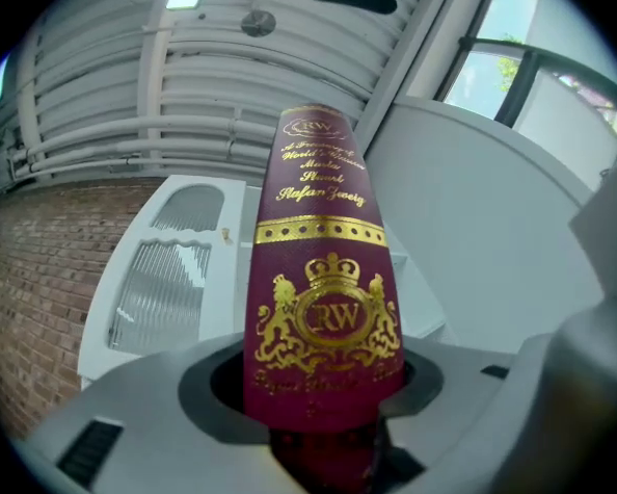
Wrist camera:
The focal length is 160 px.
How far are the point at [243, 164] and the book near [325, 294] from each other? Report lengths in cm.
130
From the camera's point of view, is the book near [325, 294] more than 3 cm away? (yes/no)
Yes.
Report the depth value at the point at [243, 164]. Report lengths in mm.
1066
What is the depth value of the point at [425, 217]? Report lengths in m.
0.82
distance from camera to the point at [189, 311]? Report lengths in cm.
22
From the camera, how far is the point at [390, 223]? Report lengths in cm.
108
